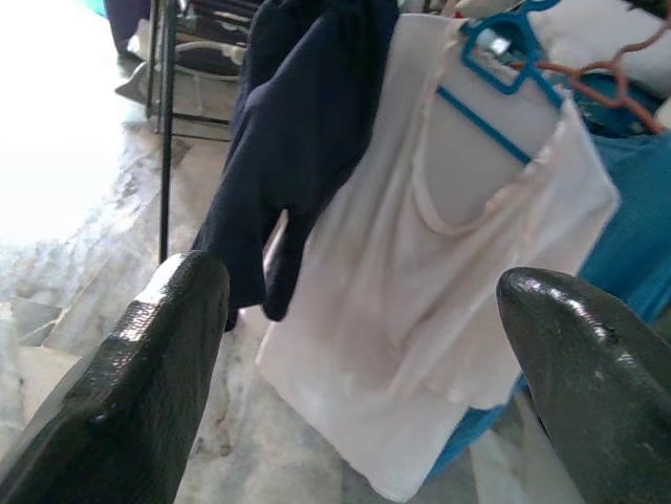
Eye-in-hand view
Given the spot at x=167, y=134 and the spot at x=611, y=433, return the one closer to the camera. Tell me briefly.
The spot at x=611, y=433.

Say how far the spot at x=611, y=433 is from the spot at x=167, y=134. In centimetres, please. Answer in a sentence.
It comes to 90.3 cm.

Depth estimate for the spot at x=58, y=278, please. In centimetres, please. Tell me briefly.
About 89.3 cm from the camera.

